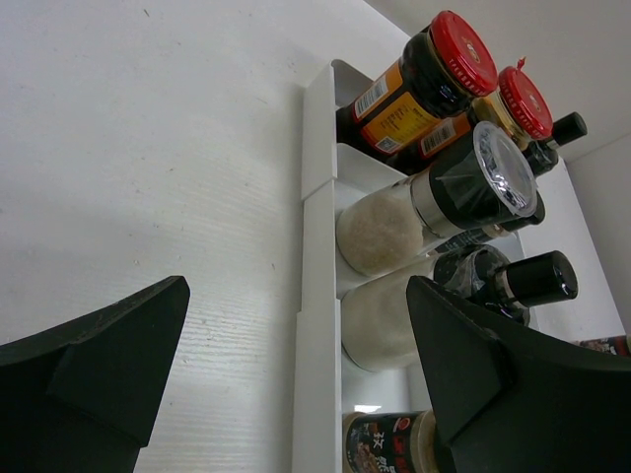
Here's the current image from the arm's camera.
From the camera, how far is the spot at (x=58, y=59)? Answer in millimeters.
The distance between the lens and the spot at (x=58, y=59) is 233 mm.
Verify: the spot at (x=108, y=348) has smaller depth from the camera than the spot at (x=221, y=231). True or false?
True.
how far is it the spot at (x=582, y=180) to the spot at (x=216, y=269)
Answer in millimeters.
Measured in 3D, the distance from the spot at (x=582, y=180) to the spot at (x=216, y=269) is 882 mm.
